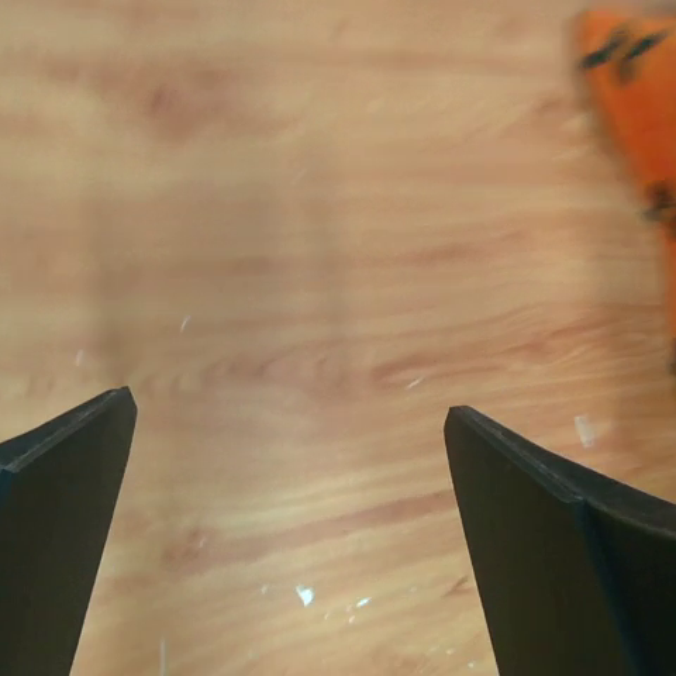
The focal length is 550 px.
What distance along the pointing axis separates the jaws from the orange fabric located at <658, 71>?
A) 901 millimetres
B) 343 millimetres
C) 556 millimetres
D) 1459 millimetres
-> B
How far should the hand move laterally to line up with the orange fabric?
A) 270 millimetres to the left
B) 270 millimetres to the right
-> B
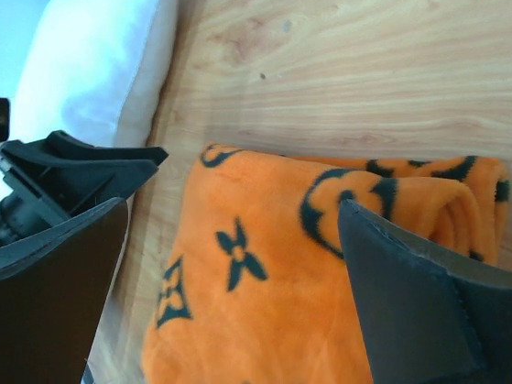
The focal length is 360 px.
What distance along the pointing axis separates the jaws from the pillow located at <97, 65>?
A) 157 millimetres
B) 338 millimetres
C) 496 millimetres
D) 231 millimetres
-> B
How far should the hand move laterally to line up with the fabric located at <256, 305>? Answer in mm. No need to be exact.
-> 12 millimetres to the right.
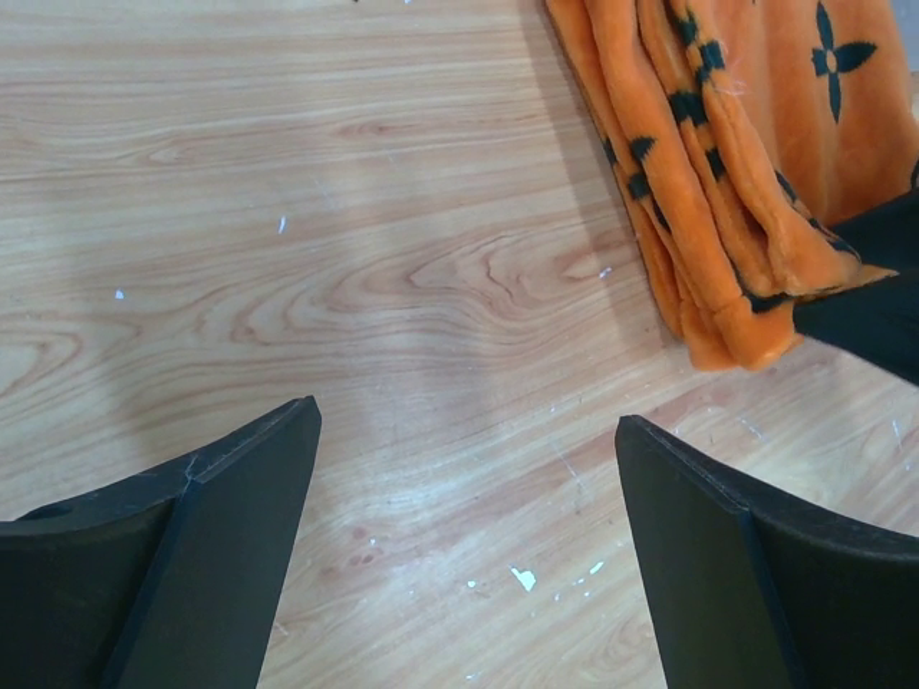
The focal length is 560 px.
What distance along the pointing axis separates the jaws from the fabric located at <796, 142>?
A) 97 millimetres
B) 195 millimetres
C) 390 millimetres
-> B
How far should the hand move laterally to line up with the fabric located at <796, 142>?
A) 170 millimetres to the right
B) 170 millimetres to the left
-> A
